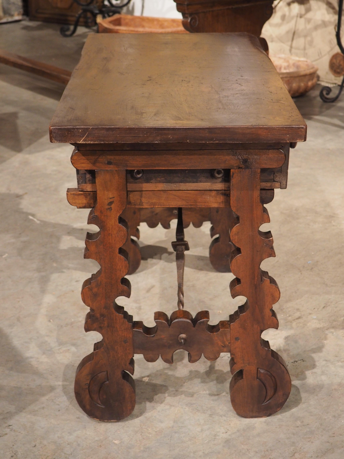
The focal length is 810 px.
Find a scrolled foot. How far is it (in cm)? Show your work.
Location: (103, 389)
Endpoints: (84, 358), (124, 418)
Size in pixels = sqrt((124 - 84)**2 + (418 - 358)**2) = 72 px
True size ~ 18.0 cm
Distance = focal length * true size / size in pixels = 810 * 18.0 / 72 = 202.5 cm
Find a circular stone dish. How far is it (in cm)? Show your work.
Location: (296, 73)
Endpoints: (269, 53), (312, 87)
Size in pixels = sqrt((312 - 269)**2 + (87 - 53)**2) = 55 px
True size ~ 29.4 cm
Distance = focal length * true size / size in pixels = 810 * 29.4 / 55 = 433.0 cm
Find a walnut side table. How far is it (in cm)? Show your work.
Location: (176, 159)
Endpoints: (174, 36), (242, 416)
Size in pixels = sqrt((242 - 174)**2 + (416 - 36)**2) = 386 px
True size ~ 91.2 cm
Distance = focal length * true size / size in pixels = 810 * 91.2 / 386 = 191.4 cm
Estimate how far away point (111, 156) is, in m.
1.803
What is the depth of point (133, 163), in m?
1.814
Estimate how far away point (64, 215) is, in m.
3.041
